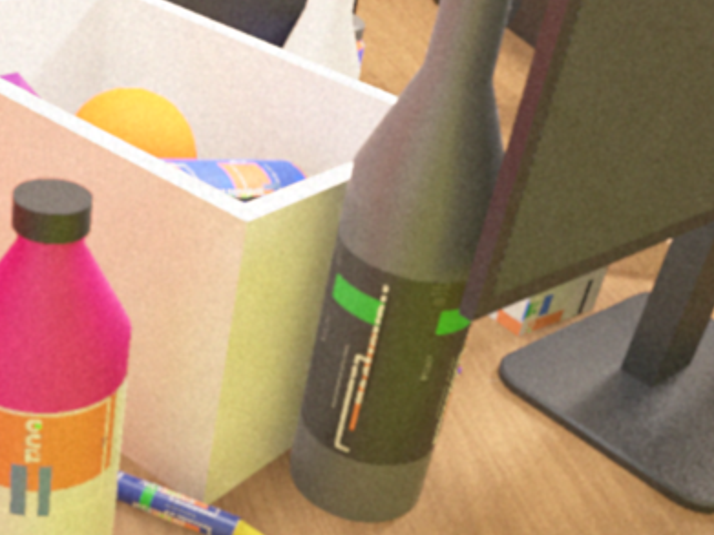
Range to the point at 285,440? Answer in centimetres. Reply in plain English. Answer: The camera sees the point at 285,440 at a depth of 57.1cm.
Along the viewing direction, how far away is the marker at 187,512? Answer in centimetres. Reply in plain English. Answer: The camera is separated from the marker at 187,512 by 50.2cm.
From where the camera sits, does the point at 694,462 lie nearer than the bottle at 409,252? Answer: No
Tell me the distance between the camera and the point at 378,503. Answer in centimetres. Reply in plain English. Answer: The camera sees the point at 378,503 at a depth of 53.3cm.
What's the distance to the point at 320,371 from the camera position? Answer in centimetres. Reply in plain English. Answer: From the lens, the point at 320,371 is about 51.5cm away.
Give me the range from the camera to the point at 154,148. Answer in centimetres. Reply in plain English. Answer: The camera depth at the point at 154,148 is 58.7cm.
what is distance of the point at 223,398 to the camera
Answer in centimetres. Reply in plain English. Answer: Measured from the camera, the point at 223,398 is 49.1cm away.
From the camera's point of view, is the point at 296,473 more than 40cm away? Answer: Yes
